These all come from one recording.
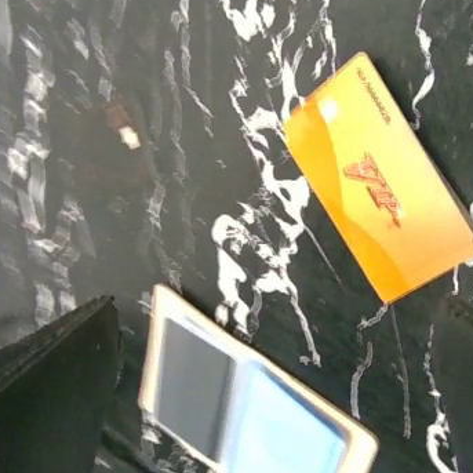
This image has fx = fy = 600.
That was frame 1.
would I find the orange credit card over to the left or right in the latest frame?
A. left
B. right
B
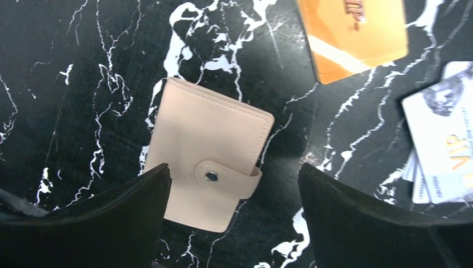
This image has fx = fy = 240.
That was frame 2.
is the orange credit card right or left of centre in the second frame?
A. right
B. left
A
